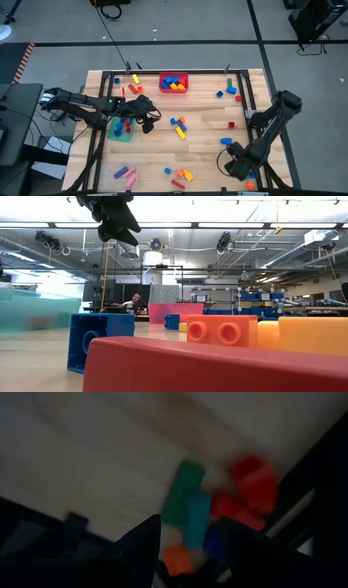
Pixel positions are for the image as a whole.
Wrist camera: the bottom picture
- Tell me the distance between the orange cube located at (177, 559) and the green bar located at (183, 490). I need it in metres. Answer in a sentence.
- A string stretched from the orange cube located at (177, 559) to the green bar located at (183, 490) would measure 0.093 metres.
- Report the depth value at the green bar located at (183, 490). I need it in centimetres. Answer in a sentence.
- Measured from the camera, the green bar located at (183, 490) is 18.6 centimetres away.
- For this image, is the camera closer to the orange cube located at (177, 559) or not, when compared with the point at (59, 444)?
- No.
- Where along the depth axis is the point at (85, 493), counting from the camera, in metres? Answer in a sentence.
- The point at (85, 493) appears at a camera distance of 0.199 metres.
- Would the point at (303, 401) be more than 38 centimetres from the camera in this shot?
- No.
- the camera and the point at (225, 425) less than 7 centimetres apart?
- No.
